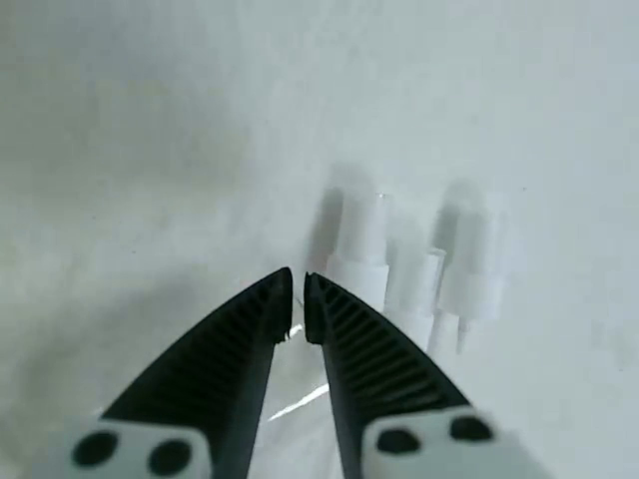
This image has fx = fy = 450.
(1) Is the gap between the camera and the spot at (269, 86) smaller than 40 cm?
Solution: yes
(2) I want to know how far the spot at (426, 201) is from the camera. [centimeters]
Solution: roughly 18.1 cm
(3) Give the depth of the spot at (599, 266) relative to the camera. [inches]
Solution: roughly 8.1 in
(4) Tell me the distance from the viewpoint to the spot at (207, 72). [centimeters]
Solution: roughly 15.6 cm
